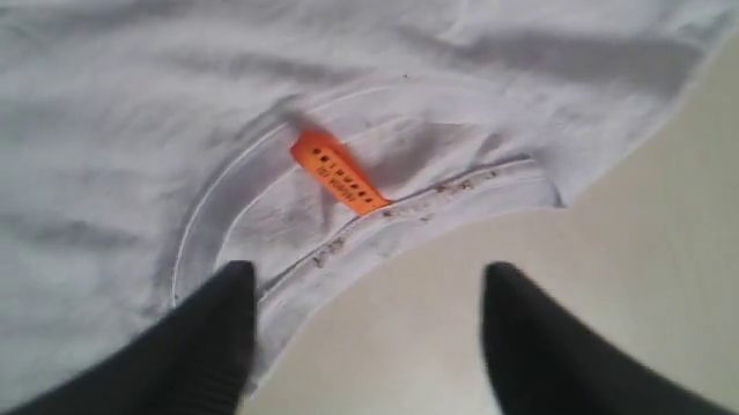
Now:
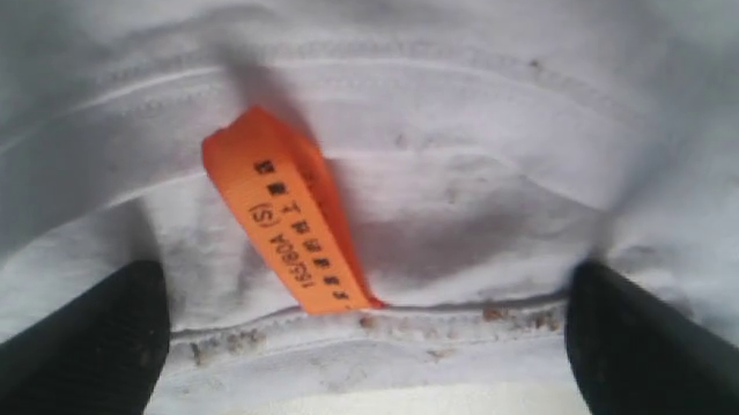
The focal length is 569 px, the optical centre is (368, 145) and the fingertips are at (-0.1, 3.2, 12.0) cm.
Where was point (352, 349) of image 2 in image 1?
[386, 230]
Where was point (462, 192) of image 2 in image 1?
[404, 138]
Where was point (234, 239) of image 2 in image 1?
[316, 196]
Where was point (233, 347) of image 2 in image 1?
[332, 250]
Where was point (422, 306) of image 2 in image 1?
[408, 196]
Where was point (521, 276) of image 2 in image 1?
[445, 166]
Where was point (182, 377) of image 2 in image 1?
[314, 278]
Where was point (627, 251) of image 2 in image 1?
[488, 138]
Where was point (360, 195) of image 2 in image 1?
[362, 157]
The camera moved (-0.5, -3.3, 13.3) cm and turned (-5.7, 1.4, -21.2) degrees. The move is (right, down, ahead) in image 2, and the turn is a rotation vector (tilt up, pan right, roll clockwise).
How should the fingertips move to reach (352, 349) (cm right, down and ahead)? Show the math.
In image 1: (386, 230)
Lens distortion: small
Corrected for the turn = (386, 230) rotated by (5.7, -1.4, 21.2) degrees = (351, 172)
Parallax in y = 172 − 349 = -177 px
Pixels from centre = 172 − 145 = 27 px
Depth = (focal length × move down − pixels from centre × move ahead) ÷ parallax = (569 × (-3.3) − 27 × 13.3) ÷ (-177) = (-1877.7 − 359.1) ÷ (-177) = -2236.8 ÷ (-177) = 12.6 cm
Right of the camera = (x − centre x) × depth ÷ focal length = (352 − 368) × 12.6 ÷ 569 = -0.4 cm
Down from the camera = (y − centre y) × depth ÷ focal length = (349 − 145) × 12.6 ÷ 569 = 4.5 cm
Offset = (right, down, depth) − fingertips = (-0.4, 4.5, 12.6) − (-0.1, 3.2, 12.0) = (-0.3, 1.3, 0.6) cm
Between the fingers? maybe
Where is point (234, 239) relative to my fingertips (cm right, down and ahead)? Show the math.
In image 1: (316, 196)
Lens distortion: small
Corrected for the turn = (316, 196) rotated by (5.7, -1.4, 21.2) degrees = (298, 116)
Parallax in y = 116 − 239 = -123 px
Pixels from centre = 116 − 145 = -29 px
Depth = (focal length × move down − pixels from centre × move ahead) ÷ parallax = (569 × (-3.3) − (-29) × 13.3) ÷ (-123) = (-1877.7 − (-385.7)) ÷ (-123) = -1492 ÷ (-123) = 12.1 cm
Right of the camera = (x − centre x) × depth ÷ focal length = (234 − 368) × 12.1 ÷ 569 = -2.8 cm
Down from the camera = (y − centre y) × depth ÷ focal length = (239 − 145) × 12.1 ÷ 569 = 2.0 cm
Offset = (right, down, depth) − fingertips = (-2.8, 2.0, 12.1) − (-0.1, 3.2, 12.0) = (-2.7, -1.2, 0.1) cm
Between the fingers? maybe
